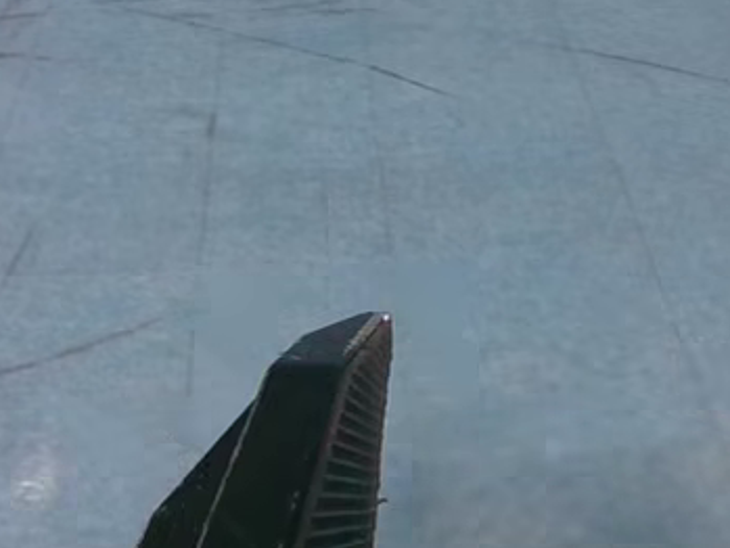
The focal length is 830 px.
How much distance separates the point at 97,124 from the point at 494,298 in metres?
0.092

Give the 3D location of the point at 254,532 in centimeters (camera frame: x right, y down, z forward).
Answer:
(-0.8, 2.0, 6.7)

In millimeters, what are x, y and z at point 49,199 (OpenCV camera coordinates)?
(-60, -14, 165)

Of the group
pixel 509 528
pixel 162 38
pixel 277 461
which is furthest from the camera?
pixel 162 38

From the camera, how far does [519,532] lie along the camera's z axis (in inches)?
4.91

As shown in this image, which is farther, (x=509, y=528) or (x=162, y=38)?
(x=162, y=38)

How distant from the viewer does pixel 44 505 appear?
12.8cm

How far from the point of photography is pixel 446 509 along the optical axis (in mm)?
127

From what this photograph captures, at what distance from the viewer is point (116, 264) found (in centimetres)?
15.5

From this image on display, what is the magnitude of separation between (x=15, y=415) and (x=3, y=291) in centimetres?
2.5

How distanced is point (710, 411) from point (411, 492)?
0.054m

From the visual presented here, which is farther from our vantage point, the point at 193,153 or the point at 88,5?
the point at 88,5

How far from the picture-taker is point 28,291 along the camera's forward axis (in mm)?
151

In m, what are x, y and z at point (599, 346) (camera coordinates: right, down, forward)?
(0.042, 0.013, 0.146)

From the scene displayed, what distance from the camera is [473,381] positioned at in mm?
141

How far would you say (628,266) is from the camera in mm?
158

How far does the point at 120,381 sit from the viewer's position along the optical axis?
140mm

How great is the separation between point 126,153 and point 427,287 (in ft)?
0.226

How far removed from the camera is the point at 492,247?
160 mm

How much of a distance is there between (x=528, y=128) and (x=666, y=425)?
77mm

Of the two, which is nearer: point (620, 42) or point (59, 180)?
point (59, 180)

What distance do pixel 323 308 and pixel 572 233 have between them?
53 mm

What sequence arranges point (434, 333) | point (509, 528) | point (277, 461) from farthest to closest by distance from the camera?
point (434, 333) > point (509, 528) > point (277, 461)
